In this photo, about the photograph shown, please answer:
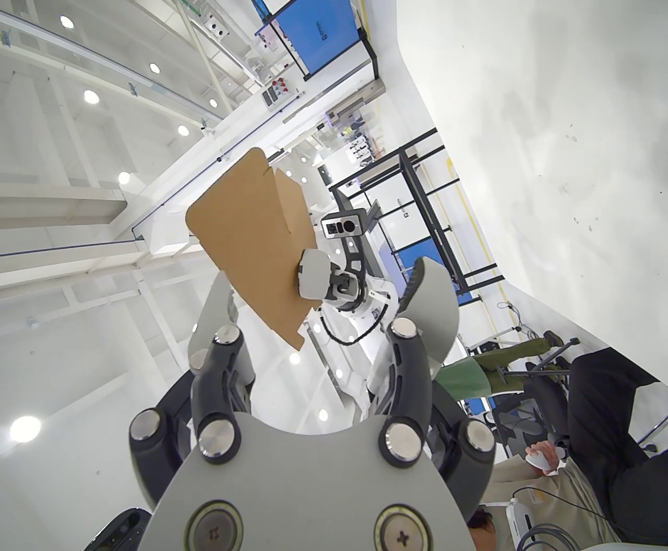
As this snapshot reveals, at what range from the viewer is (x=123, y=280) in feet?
10.743

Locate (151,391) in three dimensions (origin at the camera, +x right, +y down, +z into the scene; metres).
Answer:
(-2.061, 1.496, 3.001)

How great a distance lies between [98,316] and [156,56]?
14.645ft

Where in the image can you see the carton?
(250,230)

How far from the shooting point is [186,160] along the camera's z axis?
346.3 centimetres

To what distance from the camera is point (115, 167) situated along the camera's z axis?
3.373m

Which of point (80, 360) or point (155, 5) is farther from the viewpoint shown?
point (155, 5)

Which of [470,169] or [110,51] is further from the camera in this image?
[110,51]

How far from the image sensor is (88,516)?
2131 mm

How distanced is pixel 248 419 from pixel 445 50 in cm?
50.3

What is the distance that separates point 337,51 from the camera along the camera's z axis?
10.896ft

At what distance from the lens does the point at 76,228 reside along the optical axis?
305.3cm

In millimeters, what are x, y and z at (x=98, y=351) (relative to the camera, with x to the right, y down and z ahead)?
(-2522, 951, 2770)

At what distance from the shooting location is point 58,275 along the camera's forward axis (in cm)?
269.0

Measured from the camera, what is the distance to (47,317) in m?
2.525

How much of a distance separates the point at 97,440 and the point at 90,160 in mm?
3343

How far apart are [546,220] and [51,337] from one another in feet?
12.761

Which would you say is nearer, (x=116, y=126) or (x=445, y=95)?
(x=445, y=95)
